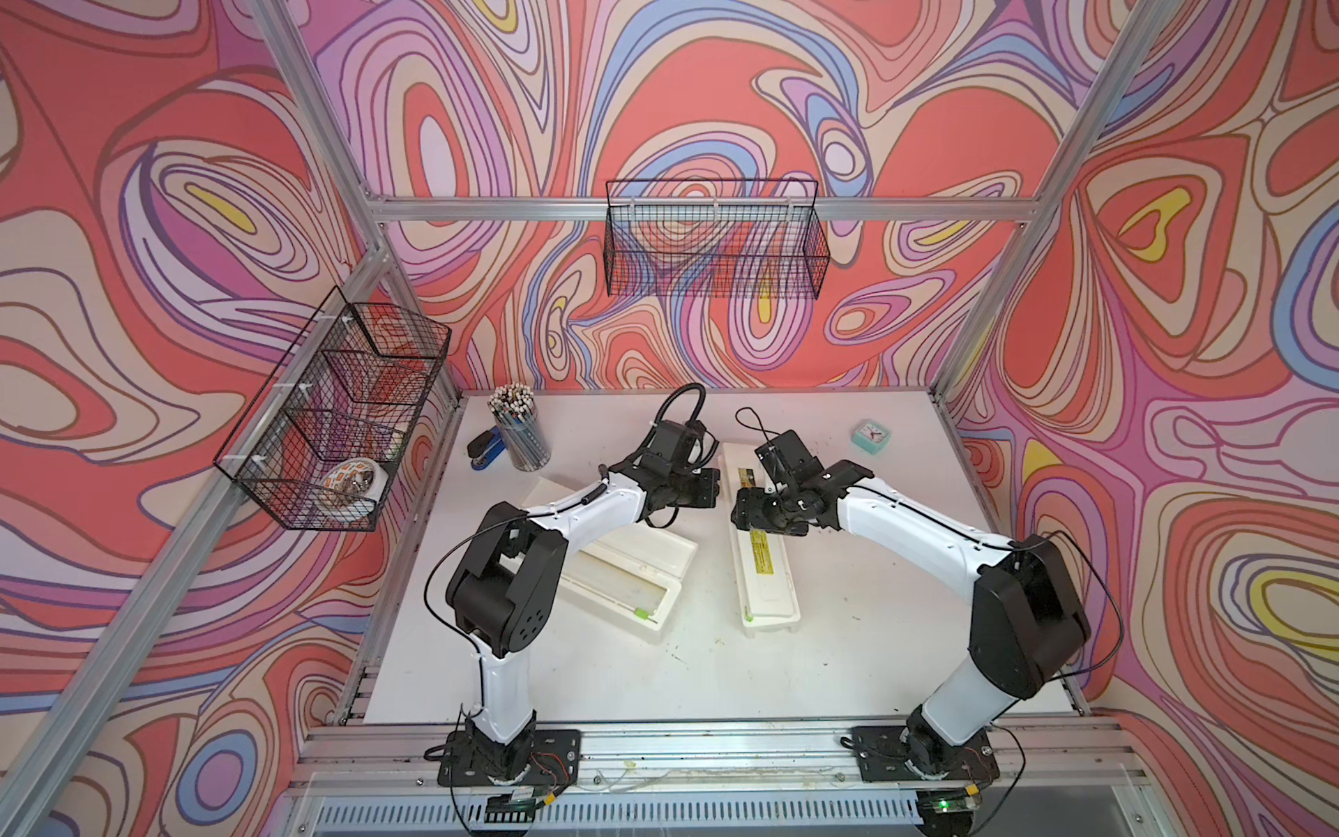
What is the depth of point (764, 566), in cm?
82.4
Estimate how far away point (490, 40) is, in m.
0.745
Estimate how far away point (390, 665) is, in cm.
85.0
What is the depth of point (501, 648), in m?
0.501
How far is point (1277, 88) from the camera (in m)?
0.563
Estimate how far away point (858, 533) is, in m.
0.608
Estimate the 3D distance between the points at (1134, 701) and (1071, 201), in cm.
79.2
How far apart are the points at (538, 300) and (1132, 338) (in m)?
1.022
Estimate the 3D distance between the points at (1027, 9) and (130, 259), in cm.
115.9
